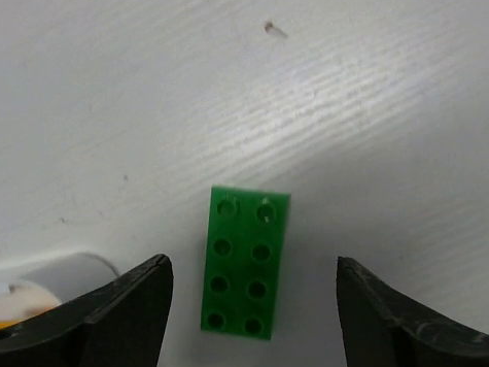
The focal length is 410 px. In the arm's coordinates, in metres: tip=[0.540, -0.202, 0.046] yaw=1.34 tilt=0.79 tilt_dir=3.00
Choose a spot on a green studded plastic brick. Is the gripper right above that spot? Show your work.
Green studded plastic brick: pixel (246, 219)
Going straight down, the gripper lands at: (258, 256)
Error right in the image ~ -0.005 m
Error up in the image ~ 0.015 m
Image right, in the arm's axes = (cos(yaw), sin(yaw)) = (cos(1.34), sin(1.34)) = (0.229, 0.973)
Image up, in the arm's axes = (-sin(yaw), cos(yaw)) = (-0.973, 0.229)
Move = error right * image right + error up * image up = -0.005 * (0.229, 0.973) + 0.015 * (-0.973, 0.229) = (-0.016, -0.001) m
Target = tip + move = (0.540, -0.202) + (-0.016, -0.001) = (0.524, -0.203) m
Distance to move = sqrt((-0.016)**2 + (-0.001)**2) = 0.016 m
Lined up (within 0.02 m)? 0.016 < 0.02, so yes
